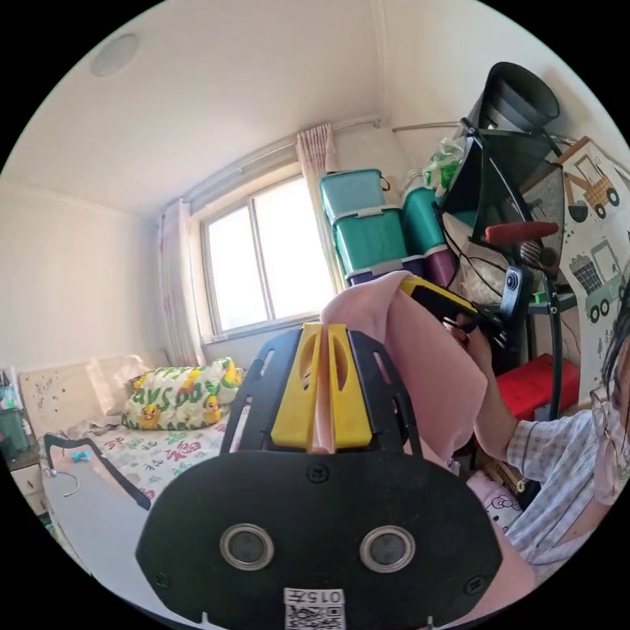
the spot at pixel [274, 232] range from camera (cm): 244.4
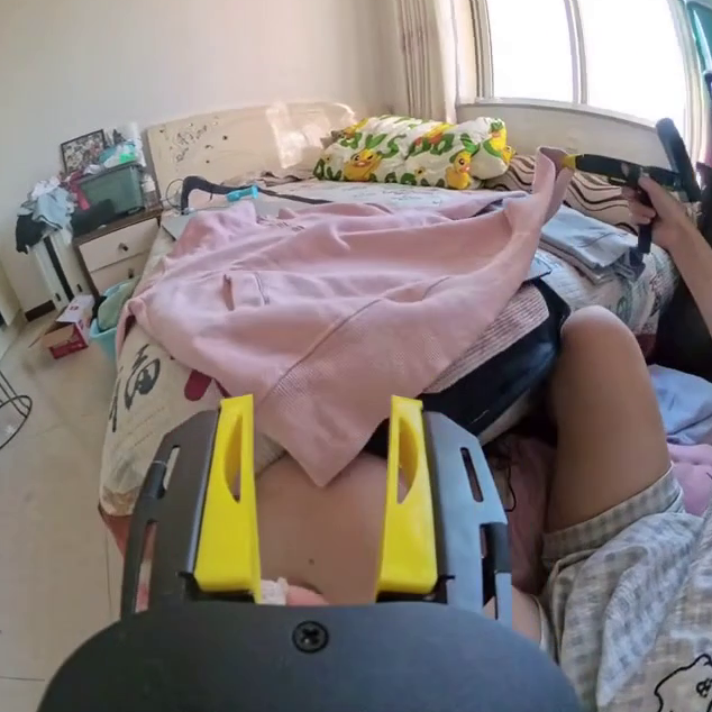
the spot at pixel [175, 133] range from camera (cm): 205.3
